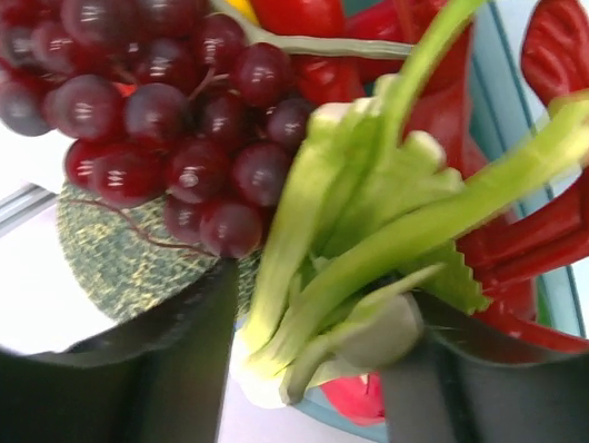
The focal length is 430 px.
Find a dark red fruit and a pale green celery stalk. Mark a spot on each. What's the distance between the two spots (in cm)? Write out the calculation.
Dark red fruit: at (199, 166), depth: about 13.2 cm
Pale green celery stalk: at (575, 136), depth: about 8.7 cm
Offset in the image plane: about 8.7 cm
Depth offset = 13.2 - 8.7 = 4.5 cm
Straight-line distance = sqrt(offset in the image plane^2 + depth offset^2) = sqrt(8.7^2 + 4.5^2) = 9.8 cm
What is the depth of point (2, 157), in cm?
56.1
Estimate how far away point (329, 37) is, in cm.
14.9
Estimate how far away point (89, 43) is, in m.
0.127
